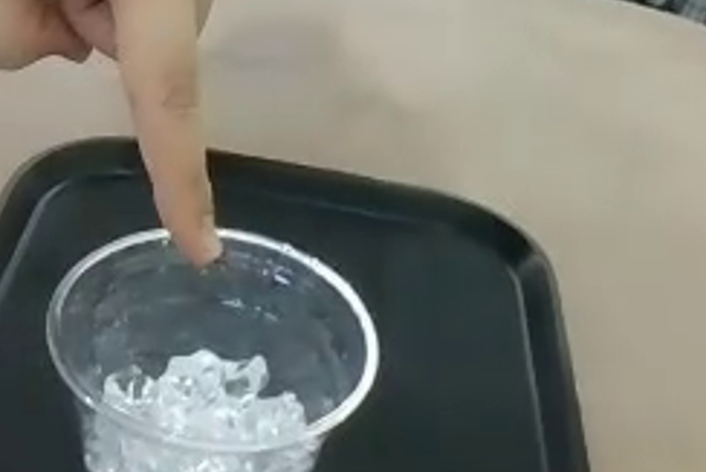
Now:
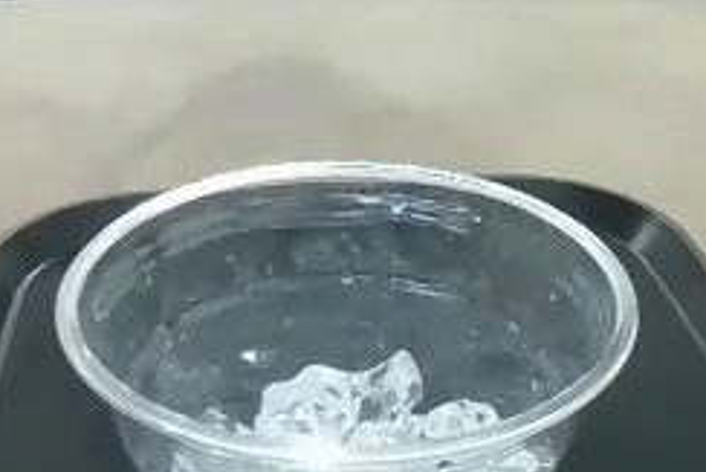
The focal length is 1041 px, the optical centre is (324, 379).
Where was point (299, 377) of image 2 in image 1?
[193, 356]
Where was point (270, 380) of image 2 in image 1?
[176, 353]
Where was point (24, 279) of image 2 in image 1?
[45, 194]
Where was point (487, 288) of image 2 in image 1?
[314, 334]
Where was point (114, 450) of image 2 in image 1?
hidden
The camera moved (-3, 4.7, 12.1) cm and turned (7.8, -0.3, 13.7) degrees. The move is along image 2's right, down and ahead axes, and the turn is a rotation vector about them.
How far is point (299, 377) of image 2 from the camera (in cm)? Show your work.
Same point in image 1: (193, 356)
Lens distortion: small
With the camera's turn undone = (193, 356) rotated by (-7.8, 0.3, -13.7) degrees = (213, 528)
Disparity in y = 528 - 377 = 151 px
Pixels from centre = 528 - 379 = 149 px
Depth = (focal length * move down - pixels from centre * move ahead) / disparity = (1041 * 4.7 - 149 * 12.1) / 151 = (4892.7 - 1802.9) / 151 = 3089.8 / 151 = 20.5 cm
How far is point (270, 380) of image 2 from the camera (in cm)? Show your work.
Same point in image 1: (176, 353)
Lens distortion: small
With the camera's turn undone = (176, 353) rotated by (-7.8, 0.3, -13.7) degrees = (195, 529)
Disparity in y = 529 - 380 = 149 px
Pixels from centre = 529 - 379 = 150 px
Depth = (focal length * move down - pixels from centre * move ahead) / disparity = (1041 * 4.7 - 150 * 12.1) / 149 = (4892.7 - 1815) / 149 = 3077.7 / 149 = 20.7 cm
